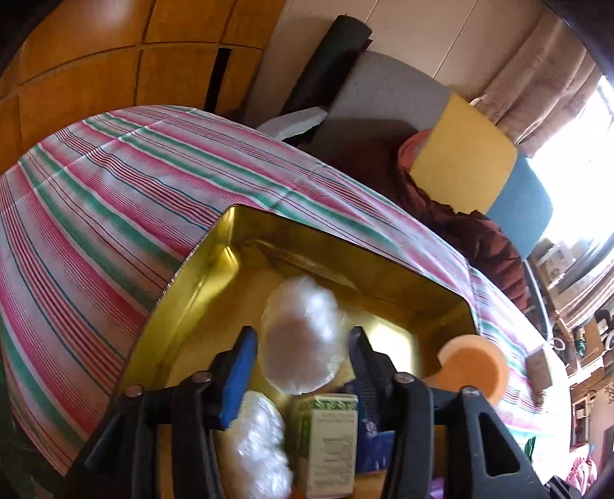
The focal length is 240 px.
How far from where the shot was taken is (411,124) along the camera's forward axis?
0.73 m

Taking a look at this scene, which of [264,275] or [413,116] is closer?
[264,275]

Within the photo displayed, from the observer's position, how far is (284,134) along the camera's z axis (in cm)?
53.8

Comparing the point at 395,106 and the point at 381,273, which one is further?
the point at 395,106

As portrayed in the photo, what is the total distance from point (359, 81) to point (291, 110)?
0.31m

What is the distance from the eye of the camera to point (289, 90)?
1010 mm

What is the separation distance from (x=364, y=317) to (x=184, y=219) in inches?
8.20

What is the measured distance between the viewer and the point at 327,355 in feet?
0.39

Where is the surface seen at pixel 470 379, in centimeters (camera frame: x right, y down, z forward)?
(12.5, 9.5, 12.8)

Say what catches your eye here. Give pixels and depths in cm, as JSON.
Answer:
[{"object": "orange egg-shaped sponge", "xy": [474, 366], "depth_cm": 13.1}, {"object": "gold tin box", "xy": [214, 246], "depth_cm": 18.4}, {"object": "blue packet", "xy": [369, 435], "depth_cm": 11.3}, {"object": "small green-and-white carton", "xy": [330, 443], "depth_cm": 10.4}]

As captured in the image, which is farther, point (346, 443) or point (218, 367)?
point (346, 443)

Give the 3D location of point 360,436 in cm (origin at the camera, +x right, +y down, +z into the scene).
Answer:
(3.5, 11.6, 11.2)

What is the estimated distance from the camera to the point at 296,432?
0.399ft

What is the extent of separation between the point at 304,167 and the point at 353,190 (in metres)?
0.09

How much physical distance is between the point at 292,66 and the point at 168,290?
48.87 inches

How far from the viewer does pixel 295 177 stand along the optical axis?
1.130ft

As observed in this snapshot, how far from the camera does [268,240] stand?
8.70 inches

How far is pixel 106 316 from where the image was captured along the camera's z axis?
0.13 metres
